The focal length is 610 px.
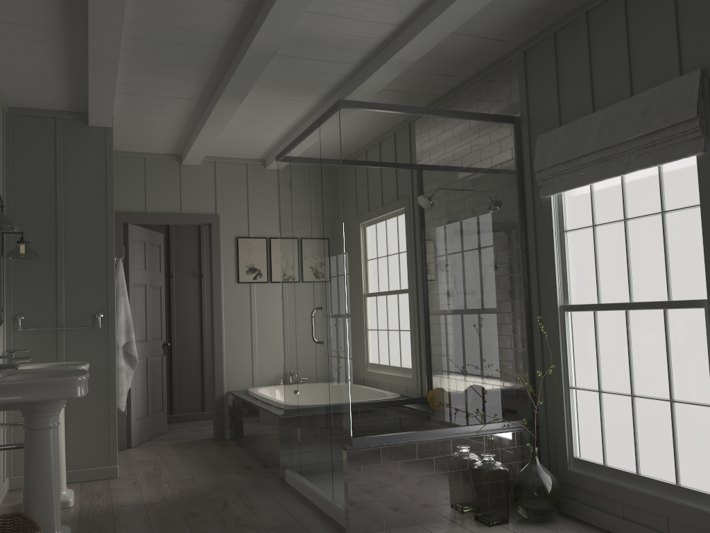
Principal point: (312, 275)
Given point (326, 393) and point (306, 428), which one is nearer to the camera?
point (326, 393)

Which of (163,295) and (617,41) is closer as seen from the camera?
(617,41)

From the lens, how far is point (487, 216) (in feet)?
12.2

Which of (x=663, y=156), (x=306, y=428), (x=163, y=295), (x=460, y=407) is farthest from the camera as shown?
(x=163, y=295)

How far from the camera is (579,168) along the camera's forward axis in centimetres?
328

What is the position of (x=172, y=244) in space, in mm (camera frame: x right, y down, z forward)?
(-1637, -368, 7177)

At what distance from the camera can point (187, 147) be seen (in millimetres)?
5618

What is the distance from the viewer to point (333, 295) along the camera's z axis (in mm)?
3533

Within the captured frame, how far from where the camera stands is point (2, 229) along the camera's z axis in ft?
10.1

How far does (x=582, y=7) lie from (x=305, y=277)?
2.19m

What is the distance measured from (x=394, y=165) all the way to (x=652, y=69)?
1.34 meters

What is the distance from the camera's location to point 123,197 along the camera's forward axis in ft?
19.0

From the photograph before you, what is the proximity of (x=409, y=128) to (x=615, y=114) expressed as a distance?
108 centimetres

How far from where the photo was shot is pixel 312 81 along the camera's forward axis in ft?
13.9

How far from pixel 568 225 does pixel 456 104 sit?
1416 millimetres

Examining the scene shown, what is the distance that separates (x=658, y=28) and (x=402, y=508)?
271 centimetres

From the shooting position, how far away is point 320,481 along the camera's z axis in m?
3.76

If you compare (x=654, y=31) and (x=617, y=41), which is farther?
(x=617, y=41)

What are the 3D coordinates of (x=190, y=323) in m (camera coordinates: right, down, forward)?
(-1.43, 0.55, 7.20)

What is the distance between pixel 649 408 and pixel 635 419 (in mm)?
107

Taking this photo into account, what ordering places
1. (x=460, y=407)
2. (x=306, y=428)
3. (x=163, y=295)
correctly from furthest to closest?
1. (x=163, y=295)
2. (x=306, y=428)
3. (x=460, y=407)

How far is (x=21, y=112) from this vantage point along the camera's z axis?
4566 mm

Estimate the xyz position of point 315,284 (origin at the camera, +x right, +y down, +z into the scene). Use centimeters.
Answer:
(2, 5, 381)
